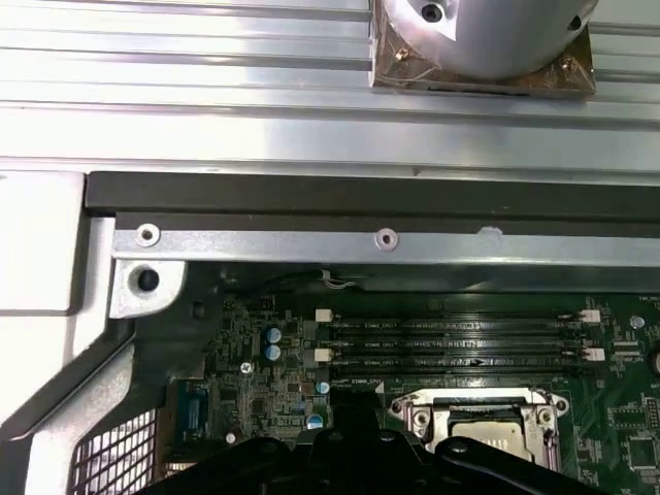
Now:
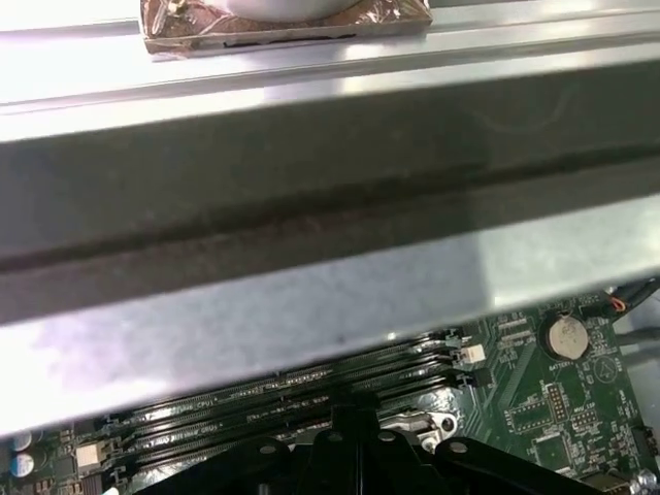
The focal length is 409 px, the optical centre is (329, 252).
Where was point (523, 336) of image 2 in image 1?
[633, 355]
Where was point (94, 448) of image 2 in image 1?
[326, 351]
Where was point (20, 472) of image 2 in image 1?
[271, 357]
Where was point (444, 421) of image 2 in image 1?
[558, 402]
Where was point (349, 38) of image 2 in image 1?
[523, 96]
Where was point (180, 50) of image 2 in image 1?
[396, 87]
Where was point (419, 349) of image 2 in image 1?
[553, 342]
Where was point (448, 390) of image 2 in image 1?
[567, 378]
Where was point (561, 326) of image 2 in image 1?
out of view
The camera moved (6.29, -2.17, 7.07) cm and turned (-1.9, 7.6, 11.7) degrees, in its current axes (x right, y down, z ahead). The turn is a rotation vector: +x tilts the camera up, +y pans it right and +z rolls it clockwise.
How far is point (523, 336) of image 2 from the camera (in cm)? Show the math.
In image 1: (633, 355)
Lens distortion: small
Corrected for the turn = (633, 355) rotated by (1.9, -7.6, -11.7) degrees = (566, 280)
Shift in y = 280 − 336 = -56 px
Pixels from centre = 280 − 252 = 28 px
Depth = (focal length × move down − pixels from centre × move ahead) ÷ shift = (409 × (-2.17) − 28 × 7.07) ÷ (-56) = (-887.53 − 197.96) ÷ (-56) = -1085.49 ÷ (-56) = 19.4 cm
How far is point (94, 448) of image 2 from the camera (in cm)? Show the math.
In image 1: (326, 351)
Lens distortion: small
Corrected for the turn = (326, 351) rotated by (1.9, -7.6, -11.7) degrees = (291, 342)
Shift in x = 291 − 94 = 197 px
Pixels from centre = 291 − 329 = -38 px
Depth = (focal length × move right − pixels from centre × move ahead) ÷ shift = (409 × 6.29 − (-38) × 7.07) ÷ 197 = (2572.61 − (-268.66)) ÷ 197 = 2841.27 ÷ 197 = 14.4 cm
